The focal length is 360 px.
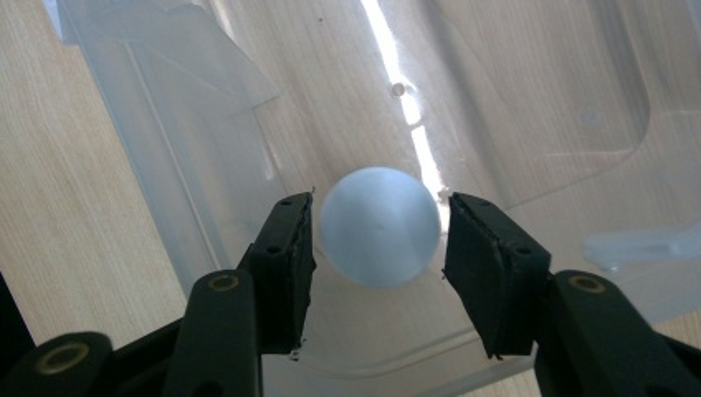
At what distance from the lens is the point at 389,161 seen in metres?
0.172

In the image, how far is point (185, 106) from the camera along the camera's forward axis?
17.3cm

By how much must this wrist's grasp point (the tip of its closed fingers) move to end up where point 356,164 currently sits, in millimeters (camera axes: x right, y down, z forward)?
(-6, -23, 60)

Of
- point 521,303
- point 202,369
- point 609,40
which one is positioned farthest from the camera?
point 609,40

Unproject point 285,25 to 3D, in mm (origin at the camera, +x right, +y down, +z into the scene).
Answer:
(-30, -81, 168)

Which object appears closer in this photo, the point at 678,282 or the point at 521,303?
the point at 521,303

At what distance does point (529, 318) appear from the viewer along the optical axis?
0.242 feet

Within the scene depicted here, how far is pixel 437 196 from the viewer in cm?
17.3

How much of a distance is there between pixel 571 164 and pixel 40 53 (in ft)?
0.856

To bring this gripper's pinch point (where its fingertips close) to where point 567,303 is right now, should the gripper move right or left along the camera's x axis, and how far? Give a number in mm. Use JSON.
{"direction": "right", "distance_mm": 29}

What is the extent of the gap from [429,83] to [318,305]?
0.120 m

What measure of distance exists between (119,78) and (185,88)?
0.108 feet

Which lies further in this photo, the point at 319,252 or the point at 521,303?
the point at 319,252

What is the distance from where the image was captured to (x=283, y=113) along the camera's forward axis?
17.1 cm

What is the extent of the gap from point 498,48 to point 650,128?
0.268ft

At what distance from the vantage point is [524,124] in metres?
0.170

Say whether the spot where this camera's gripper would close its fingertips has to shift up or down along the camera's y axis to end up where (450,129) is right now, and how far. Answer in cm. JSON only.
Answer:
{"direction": "up", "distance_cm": 3.9}

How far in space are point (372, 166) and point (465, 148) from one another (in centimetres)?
4.5

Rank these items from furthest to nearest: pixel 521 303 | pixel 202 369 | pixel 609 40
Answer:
pixel 609 40, pixel 521 303, pixel 202 369

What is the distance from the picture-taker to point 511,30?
16.6 centimetres

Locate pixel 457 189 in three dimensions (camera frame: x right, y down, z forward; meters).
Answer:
(0.051, -0.004, 0.172)

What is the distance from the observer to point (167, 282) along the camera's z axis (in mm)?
180

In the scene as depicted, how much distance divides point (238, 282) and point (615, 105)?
18.7 cm

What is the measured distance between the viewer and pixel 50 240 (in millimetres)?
180

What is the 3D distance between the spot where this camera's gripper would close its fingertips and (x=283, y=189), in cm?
7.5

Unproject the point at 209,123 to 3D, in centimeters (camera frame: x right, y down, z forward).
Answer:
(-6.8, -3.6, 17.3)

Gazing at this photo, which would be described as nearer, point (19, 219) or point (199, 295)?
point (199, 295)
